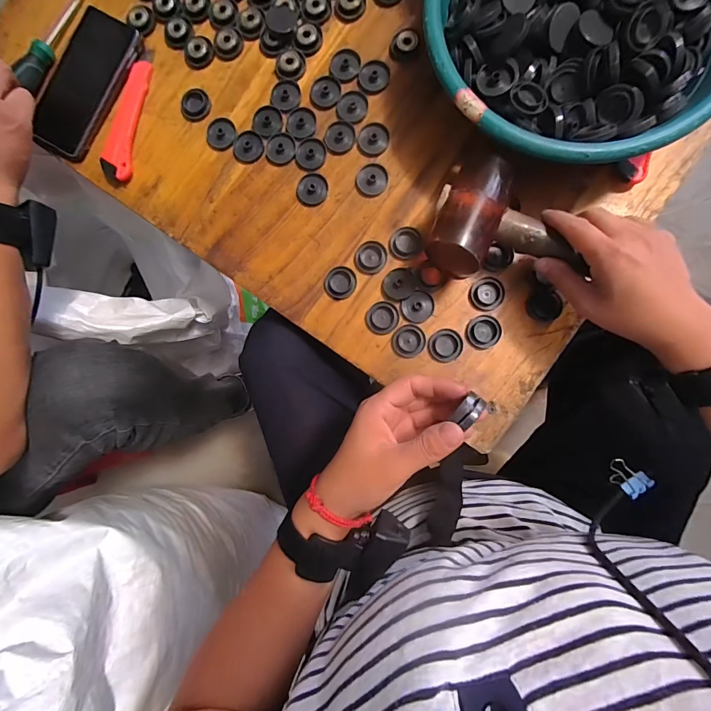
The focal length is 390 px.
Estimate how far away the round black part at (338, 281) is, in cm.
40.5
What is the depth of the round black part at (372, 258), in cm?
40.4
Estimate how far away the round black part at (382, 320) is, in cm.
40.0
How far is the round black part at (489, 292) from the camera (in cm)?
38.7
